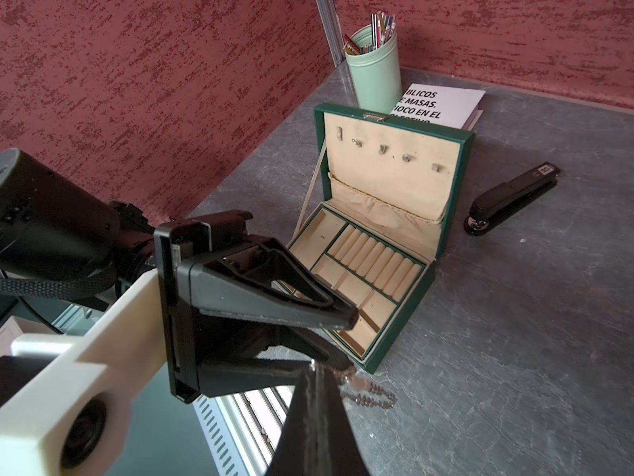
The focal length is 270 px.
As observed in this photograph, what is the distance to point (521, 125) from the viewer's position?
50.3 cm

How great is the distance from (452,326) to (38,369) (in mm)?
429

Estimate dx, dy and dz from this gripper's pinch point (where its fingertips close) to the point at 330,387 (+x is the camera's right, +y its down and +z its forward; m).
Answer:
(0.005, -0.006, -0.013)

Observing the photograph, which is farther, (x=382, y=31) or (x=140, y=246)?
(x=382, y=31)

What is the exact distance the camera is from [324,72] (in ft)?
2.885

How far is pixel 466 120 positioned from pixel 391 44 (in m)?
0.202

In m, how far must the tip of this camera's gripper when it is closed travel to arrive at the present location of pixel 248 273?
0.068

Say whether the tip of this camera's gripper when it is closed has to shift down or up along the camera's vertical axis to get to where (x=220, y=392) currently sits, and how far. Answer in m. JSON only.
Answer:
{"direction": "down", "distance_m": 0.029}

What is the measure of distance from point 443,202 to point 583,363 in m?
0.242

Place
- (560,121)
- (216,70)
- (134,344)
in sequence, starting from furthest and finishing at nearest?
(216,70)
(560,121)
(134,344)

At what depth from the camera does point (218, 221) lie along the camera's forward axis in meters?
0.158

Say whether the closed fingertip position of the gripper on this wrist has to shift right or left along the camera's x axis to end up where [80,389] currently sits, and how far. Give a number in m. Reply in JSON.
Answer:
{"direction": "left", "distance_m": 0.072}

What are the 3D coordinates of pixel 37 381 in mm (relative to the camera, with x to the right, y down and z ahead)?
(-88, 42, 82)

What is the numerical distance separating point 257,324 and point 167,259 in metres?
0.069

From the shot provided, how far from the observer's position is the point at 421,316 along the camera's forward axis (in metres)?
0.414

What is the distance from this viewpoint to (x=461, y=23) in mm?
555

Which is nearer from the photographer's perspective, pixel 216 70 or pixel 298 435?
pixel 298 435

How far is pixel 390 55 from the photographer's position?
1.747ft

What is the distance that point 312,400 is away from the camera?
0.257ft

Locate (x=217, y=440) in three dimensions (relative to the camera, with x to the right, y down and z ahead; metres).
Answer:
(-0.162, 0.307, 0.435)

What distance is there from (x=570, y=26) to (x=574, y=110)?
12.7 centimetres

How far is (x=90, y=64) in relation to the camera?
52.1 cm

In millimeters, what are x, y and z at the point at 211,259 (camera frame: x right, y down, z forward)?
(-54, 10, 135)

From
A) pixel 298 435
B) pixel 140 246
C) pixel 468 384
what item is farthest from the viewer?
pixel 468 384

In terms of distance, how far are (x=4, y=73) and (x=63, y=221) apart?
581 mm

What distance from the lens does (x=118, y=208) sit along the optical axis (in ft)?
0.622

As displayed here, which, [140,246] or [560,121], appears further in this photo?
[560,121]
